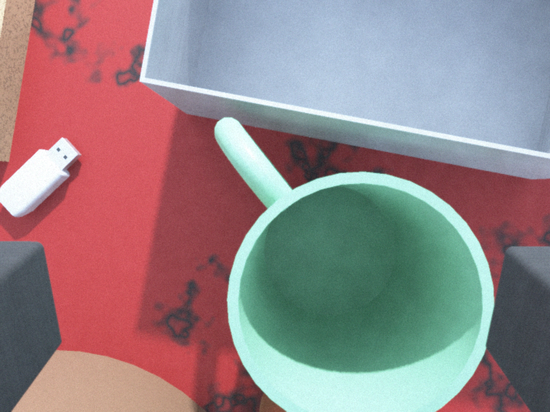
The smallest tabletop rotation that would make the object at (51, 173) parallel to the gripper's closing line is 43°.
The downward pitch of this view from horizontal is 86°.
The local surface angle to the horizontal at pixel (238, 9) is 0°.
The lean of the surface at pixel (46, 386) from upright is 0°.
